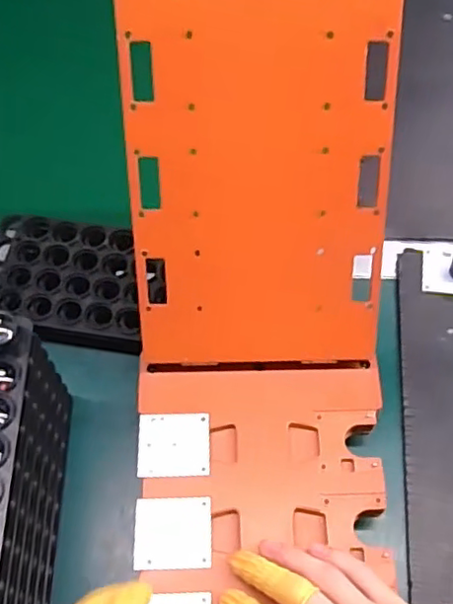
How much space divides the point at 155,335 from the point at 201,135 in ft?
0.42

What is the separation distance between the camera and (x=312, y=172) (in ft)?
1.29

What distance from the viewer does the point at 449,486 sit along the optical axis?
404 mm

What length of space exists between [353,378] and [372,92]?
0.588 ft

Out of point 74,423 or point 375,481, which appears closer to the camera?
point 375,481

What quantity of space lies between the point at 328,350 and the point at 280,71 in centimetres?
17.3

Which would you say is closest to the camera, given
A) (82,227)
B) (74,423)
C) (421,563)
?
(421,563)

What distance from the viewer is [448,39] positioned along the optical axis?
65.1cm

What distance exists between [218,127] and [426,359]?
22.6 centimetres

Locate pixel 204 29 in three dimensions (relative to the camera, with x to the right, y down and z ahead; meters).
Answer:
(-0.011, -0.147, 0.377)

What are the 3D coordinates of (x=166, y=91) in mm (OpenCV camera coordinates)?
(-34, -117, 385)

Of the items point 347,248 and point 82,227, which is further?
point 82,227

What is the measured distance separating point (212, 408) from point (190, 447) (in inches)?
1.28

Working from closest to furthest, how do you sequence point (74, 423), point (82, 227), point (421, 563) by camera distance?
point (421, 563)
point (74, 423)
point (82, 227)

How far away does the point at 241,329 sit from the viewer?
41.8 centimetres

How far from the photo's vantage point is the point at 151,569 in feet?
1.15

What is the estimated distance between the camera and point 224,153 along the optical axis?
1.291ft

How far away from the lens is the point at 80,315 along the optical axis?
47.4 centimetres

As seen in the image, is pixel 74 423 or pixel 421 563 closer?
pixel 421 563

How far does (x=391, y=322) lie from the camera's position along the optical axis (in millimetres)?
481

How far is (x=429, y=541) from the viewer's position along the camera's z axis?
0.39 metres

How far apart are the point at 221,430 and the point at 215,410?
0.052 feet

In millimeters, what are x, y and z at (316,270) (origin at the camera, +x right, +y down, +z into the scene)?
(60, -17, 409)
